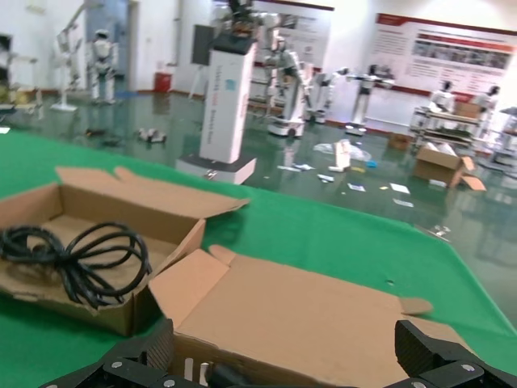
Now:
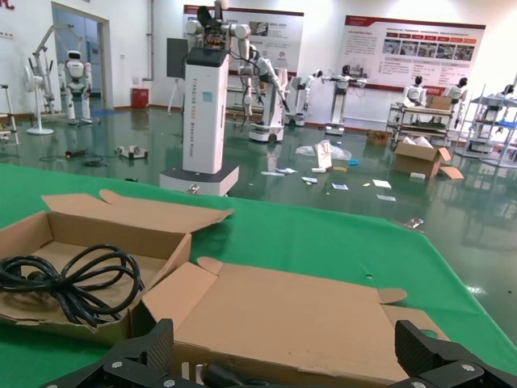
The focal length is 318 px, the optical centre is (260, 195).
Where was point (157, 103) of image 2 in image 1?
[179, 89]
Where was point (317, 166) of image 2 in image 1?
[334, 164]
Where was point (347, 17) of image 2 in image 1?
[379, 15]
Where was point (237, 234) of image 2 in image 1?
[252, 224]
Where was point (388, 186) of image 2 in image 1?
[406, 191]
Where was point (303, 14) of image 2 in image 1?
[333, 9]
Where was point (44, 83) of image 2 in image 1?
[70, 61]
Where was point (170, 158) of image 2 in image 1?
[187, 145]
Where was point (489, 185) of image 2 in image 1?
[511, 199]
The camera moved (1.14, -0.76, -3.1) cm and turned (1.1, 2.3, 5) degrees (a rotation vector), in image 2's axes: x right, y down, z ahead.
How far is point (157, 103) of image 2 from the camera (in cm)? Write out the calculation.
Match in image 1: (179, 89)
Lens distortion: small
Corrected for the turn = (179, 89) rotated by (-1.1, -2.3, -5) degrees = (157, 103)
Parallax in x = 157 - 157 = 0 px, too small to triangulate
Depth ≈ 715.0 cm
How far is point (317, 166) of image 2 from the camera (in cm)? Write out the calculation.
Match in image 1: (334, 164)
Lens distortion: small
Corrected for the turn = (334, 164) rotated by (-1.1, -2.3, -5) degrees = (318, 165)
Parallax in x = 318 - 317 = 1 px, too small to triangulate
Depth ≈ 443.8 cm
